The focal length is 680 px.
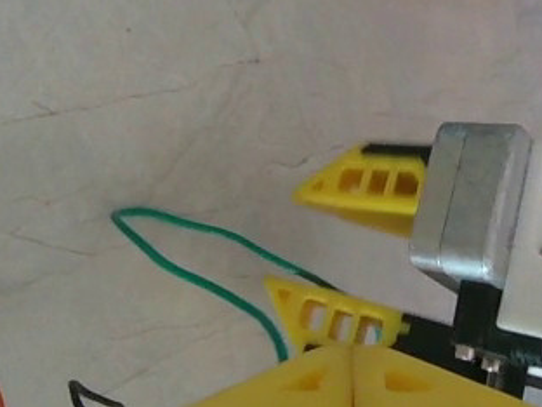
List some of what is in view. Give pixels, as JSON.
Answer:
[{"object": "green cable", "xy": [178, 270]}]

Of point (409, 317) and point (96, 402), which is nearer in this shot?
point (409, 317)

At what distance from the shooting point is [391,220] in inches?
10.20

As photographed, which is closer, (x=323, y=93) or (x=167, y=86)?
(x=167, y=86)

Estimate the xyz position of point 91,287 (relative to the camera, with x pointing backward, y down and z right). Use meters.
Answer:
(-0.245, 0.028, -0.060)

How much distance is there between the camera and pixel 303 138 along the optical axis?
317mm

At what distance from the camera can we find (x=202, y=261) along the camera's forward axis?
280 millimetres

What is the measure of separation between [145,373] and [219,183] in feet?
0.250

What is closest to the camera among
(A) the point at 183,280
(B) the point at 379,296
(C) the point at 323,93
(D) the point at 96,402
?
(D) the point at 96,402

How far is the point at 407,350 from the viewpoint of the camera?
0.224 meters

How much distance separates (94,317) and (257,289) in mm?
79

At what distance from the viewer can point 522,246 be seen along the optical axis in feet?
0.529

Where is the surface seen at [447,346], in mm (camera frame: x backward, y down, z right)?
(-218, 45, 56)

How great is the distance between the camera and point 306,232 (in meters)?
0.324

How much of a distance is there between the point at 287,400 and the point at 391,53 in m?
0.310

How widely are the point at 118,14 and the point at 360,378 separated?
19.2cm

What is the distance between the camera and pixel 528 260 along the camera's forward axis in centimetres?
16.1

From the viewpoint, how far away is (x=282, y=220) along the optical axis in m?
0.311
